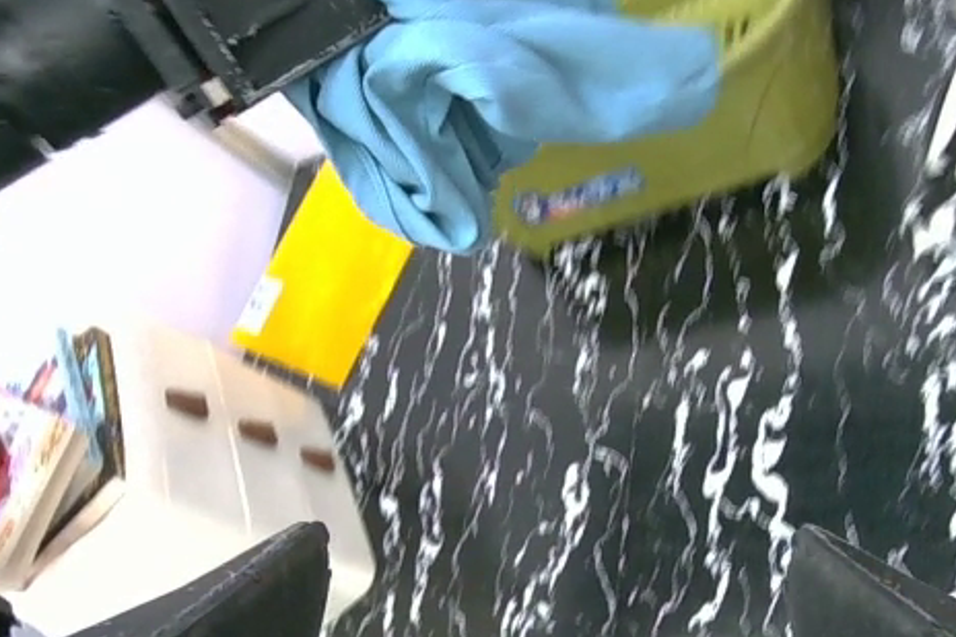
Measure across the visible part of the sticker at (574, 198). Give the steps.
True size ≈ 11.7 cm
Edge pixels: (517, 213), (643, 182)
Size in the image = √((643 − 517)² + (213 − 182)²) = 130 px
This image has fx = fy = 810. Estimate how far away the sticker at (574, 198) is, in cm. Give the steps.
Distance = focal length × true size ÷ size in the image = 810 × 11.7 ÷ 130 = 72.9 cm
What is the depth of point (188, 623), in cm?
9.5
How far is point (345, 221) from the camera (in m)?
1.028
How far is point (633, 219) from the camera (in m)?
0.754
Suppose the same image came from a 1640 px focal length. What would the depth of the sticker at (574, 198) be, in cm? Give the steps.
Distance = focal length × true size ÷ size in the image = 1640 × 11.7 ÷ 130 = 147.6 cm
